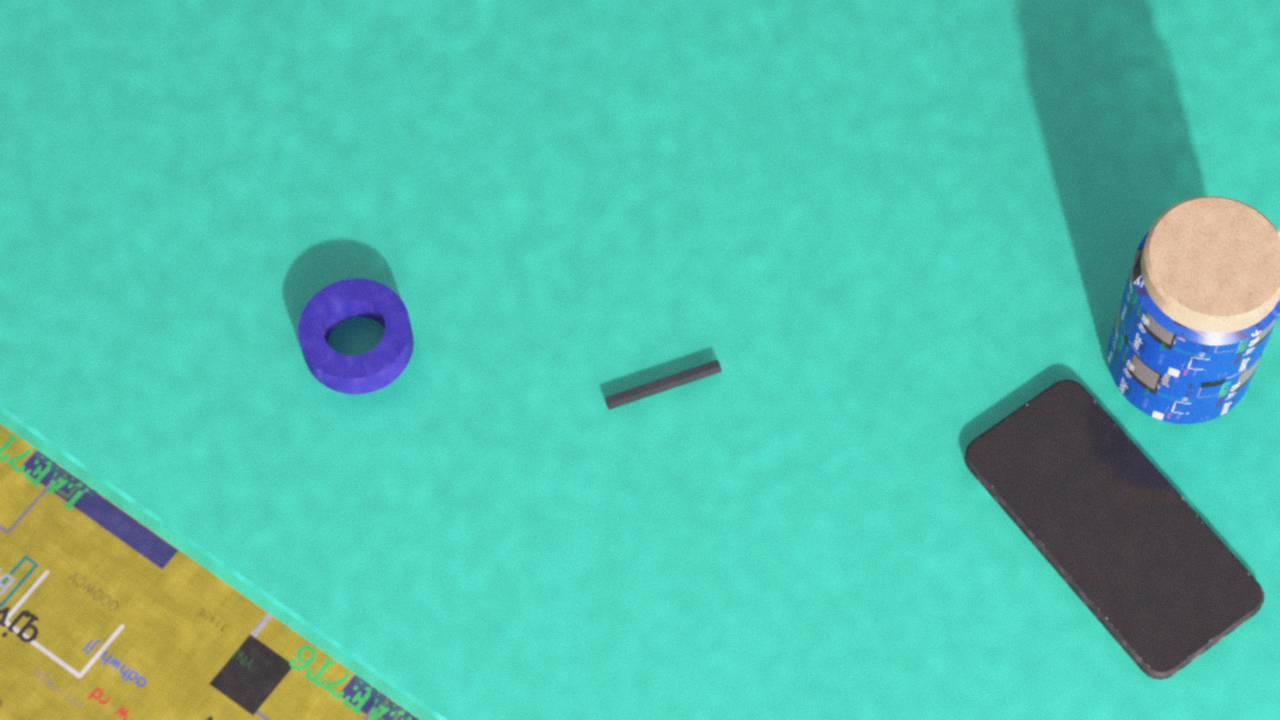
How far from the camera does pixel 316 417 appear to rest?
1.371 metres

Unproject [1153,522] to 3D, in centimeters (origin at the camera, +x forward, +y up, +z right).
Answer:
(132.7, -8.1, 25.5)

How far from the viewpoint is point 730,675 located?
130.6 centimetres

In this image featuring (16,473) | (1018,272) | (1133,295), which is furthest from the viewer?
(16,473)

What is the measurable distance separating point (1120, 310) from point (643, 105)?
0.289 meters

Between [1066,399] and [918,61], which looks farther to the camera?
[918,61]

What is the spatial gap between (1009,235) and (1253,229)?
6.51 inches

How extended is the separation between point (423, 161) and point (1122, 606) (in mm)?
438

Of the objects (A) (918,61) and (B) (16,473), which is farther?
(B) (16,473)

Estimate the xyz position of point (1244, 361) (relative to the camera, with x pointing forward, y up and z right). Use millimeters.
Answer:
(1299, -1, 293)

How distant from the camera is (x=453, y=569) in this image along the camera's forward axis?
52.48 inches

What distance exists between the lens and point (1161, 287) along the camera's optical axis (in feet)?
4.147

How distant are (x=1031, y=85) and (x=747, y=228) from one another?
0.583ft

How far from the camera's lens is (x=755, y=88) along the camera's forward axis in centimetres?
145.3

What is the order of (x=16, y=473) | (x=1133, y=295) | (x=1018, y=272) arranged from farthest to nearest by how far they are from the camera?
(x=16, y=473)
(x=1018, y=272)
(x=1133, y=295)

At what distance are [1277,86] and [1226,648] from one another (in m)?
0.326

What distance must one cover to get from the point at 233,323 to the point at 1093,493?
45.1 centimetres

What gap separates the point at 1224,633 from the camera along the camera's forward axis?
4.273ft

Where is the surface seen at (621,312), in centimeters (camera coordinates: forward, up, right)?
(139.4, 2.5, -1.0)

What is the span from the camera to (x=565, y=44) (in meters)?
1.468

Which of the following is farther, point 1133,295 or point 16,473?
point 16,473

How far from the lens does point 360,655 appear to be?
1.314 meters

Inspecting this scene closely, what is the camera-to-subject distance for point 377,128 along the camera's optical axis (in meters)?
1.447
